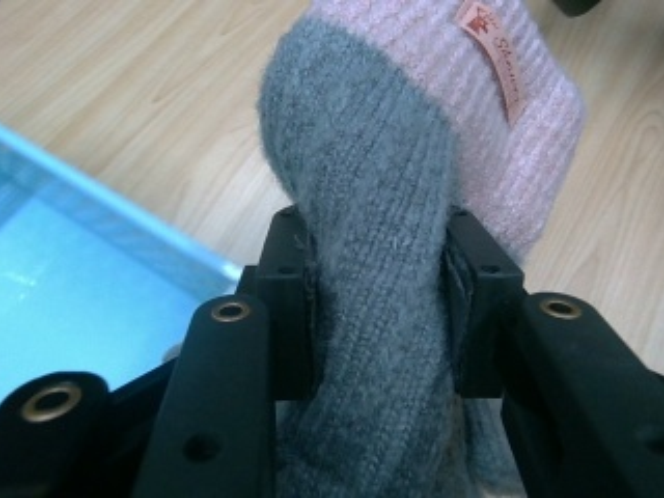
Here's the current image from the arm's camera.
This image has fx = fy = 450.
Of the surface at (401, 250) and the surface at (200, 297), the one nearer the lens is the surface at (401, 250).
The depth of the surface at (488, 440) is 9.3 centimetres.
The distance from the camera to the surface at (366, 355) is 8.6 centimetres.
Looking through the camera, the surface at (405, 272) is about 8.8 centimetres away.
